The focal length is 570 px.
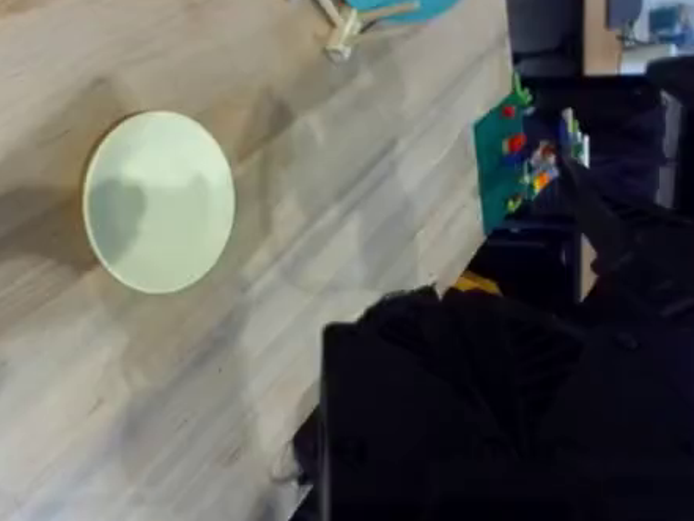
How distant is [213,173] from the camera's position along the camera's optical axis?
38.6cm

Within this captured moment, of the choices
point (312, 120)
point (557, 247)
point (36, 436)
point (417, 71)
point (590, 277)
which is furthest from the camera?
point (590, 277)

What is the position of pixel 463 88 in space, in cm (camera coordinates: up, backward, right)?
(20.7, -70.2, 14.0)

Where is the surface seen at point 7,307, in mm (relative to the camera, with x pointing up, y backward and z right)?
(-25, -290, -179)

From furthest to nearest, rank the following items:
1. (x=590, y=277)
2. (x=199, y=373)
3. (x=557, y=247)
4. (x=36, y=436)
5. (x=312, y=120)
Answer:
(x=590, y=277), (x=557, y=247), (x=312, y=120), (x=199, y=373), (x=36, y=436)

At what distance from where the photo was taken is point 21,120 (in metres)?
0.28

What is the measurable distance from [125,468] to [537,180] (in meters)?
0.60

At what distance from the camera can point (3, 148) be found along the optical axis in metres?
0.28

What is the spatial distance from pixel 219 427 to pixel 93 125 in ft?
0.78

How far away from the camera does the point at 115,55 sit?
32.4cm

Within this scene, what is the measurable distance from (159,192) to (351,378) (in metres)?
0.25

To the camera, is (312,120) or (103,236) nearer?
(103,236)

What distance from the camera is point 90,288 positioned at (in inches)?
12.94

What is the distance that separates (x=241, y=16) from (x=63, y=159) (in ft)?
0.56

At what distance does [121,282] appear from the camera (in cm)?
34.5

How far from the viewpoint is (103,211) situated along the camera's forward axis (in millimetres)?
323

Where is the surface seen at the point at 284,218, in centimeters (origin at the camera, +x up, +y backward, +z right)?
(3.5, -46.3, -5.1)

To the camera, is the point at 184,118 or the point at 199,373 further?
the point at 199,373

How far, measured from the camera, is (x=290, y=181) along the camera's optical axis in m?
0.46

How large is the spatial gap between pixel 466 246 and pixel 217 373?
0.44 m

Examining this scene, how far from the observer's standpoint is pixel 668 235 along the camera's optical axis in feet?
0.95

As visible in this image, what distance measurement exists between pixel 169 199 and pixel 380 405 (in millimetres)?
263

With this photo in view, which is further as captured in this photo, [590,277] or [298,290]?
[590,277]
